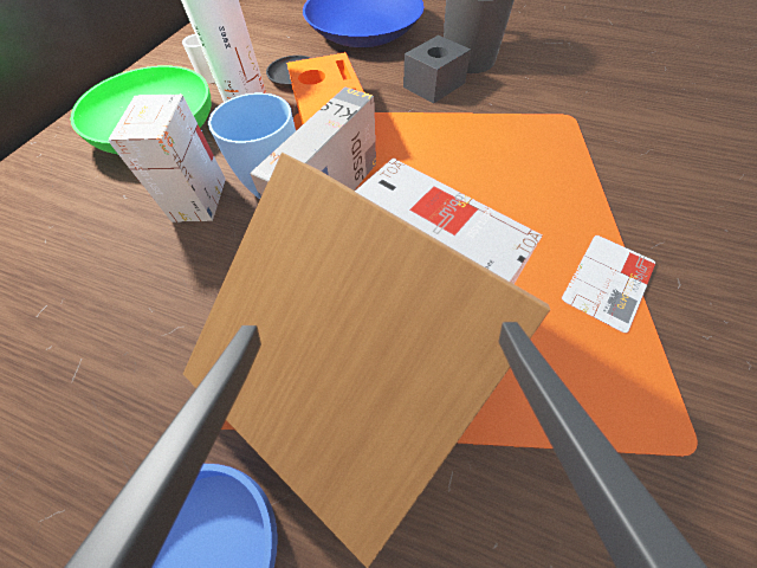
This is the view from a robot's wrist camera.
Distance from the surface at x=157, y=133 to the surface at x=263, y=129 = 4.2 in
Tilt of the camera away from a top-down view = 31 deg
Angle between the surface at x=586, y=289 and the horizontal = 0 deg
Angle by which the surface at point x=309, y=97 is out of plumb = 90 deg
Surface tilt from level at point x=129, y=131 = 0 deg
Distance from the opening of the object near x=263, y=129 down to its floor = 2.9 in
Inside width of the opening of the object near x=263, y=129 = 2.7 in
